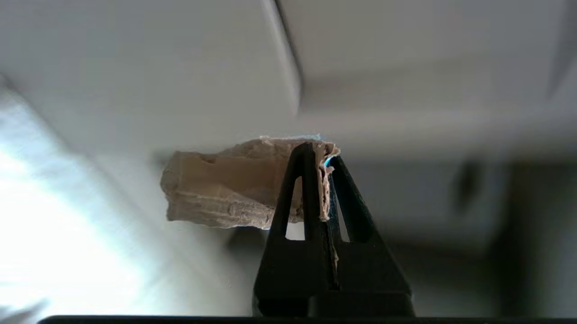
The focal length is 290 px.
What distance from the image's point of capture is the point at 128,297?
705 mm

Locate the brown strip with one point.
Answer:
[226, 193]

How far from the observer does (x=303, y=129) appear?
11.58 inches

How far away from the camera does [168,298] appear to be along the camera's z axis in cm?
80.1

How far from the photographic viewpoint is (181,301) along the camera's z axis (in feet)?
2.745
